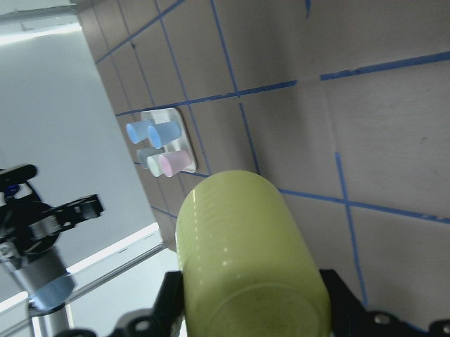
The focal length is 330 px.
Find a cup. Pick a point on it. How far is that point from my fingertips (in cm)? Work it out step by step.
Where the fingertips would meet: at (250, 286), depth ~ 16.0 cm
Cup: at (162, 133), depth ~ 100.5 cm
Ahead = object depth - fingertip depth = 100.5 - 16.0 = 84.5 cm
Right of the fingertips ~ -21.0 cm
Down from the fingertips ~ -16.5 cm
Distance = sqrt(ahead**2 + right**2 + down**2) = sqrt(84.5**2 + (-21.0)**2 + (-16.5)**2) = 88.6 cm
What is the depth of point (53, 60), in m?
1.54
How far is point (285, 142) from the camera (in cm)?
69.0
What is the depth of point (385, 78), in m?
0.47
